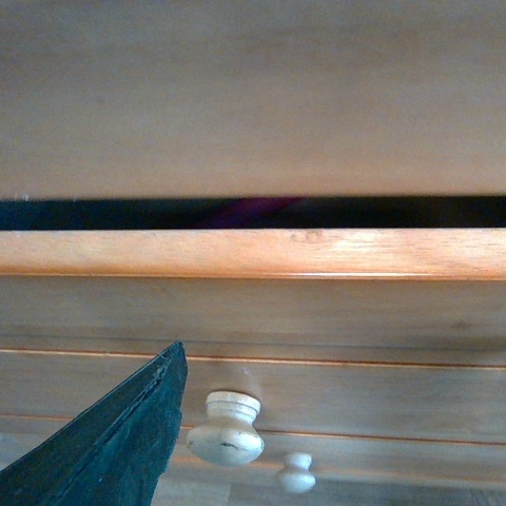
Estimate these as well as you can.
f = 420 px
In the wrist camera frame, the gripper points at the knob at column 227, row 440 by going down.
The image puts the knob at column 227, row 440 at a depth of 11.7 cm.
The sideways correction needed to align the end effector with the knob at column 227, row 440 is 3.3 cm left.
